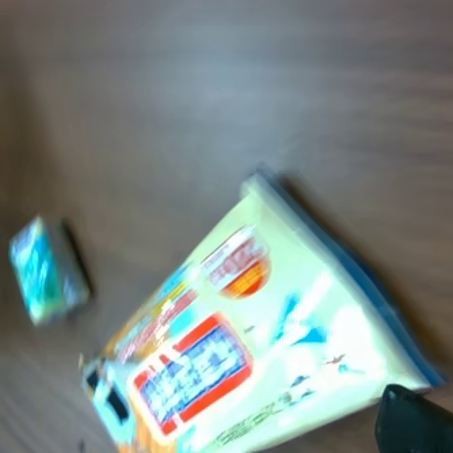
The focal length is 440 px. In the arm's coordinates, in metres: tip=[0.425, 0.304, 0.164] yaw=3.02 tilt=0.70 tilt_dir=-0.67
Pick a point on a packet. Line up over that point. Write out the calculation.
Packet: at (265, 346)
Where the gripper would land: (349, 291)
Gap right in the picture ≈ -0.043 m
Gap up in the picture ≈ -0.035 m
Picture right, in the arm's axes = (cos(yaw), sin(yaw)) = (cos(3.02), sin(3.02)) = (-0.993, 0.121)
Picture up, in the arm's axes = (-sin(yaw), cos(yaw)) = (-0.121, -0.993)
Move = gap right × picture right + gap up × picture up = -0.043 × (-0.993, 0.121) + (-0.035) × (-0.121, -0.993) = (0.047, 0.030) m
Target = tip + move = (0.425, 0.304) + (0.047, 0.030) = (0.472, 0.334) m
Distance to move = √(0.047² + 0.030²) = 0.056 m
Already lined up (within 0.02 m)? 0.056 ≥ 0.02, so no
